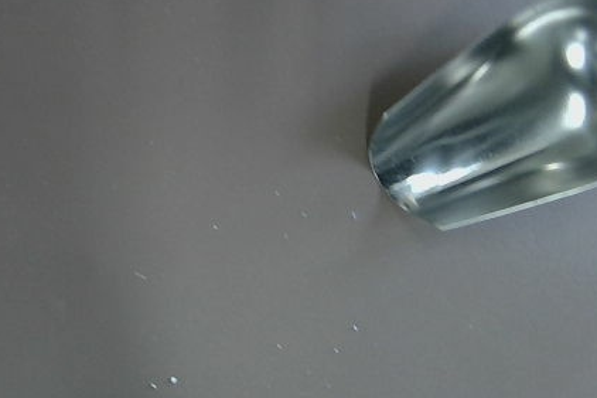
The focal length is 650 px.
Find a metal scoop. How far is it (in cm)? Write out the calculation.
Pixel: (535, 115)
Opposite edges: (489, 36), (589, 188)
Apparent size = √((589 − 489)² + (188 − 36)²) = 182 px
Real size ≈ 9.3 cm
Depth = focal length × real size ÷ apparent size = 650 × 9.3 ÷ 182 = 33.2 cm
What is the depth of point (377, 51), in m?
0.348
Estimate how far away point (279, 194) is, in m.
0.350
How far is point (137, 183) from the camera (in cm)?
34.4
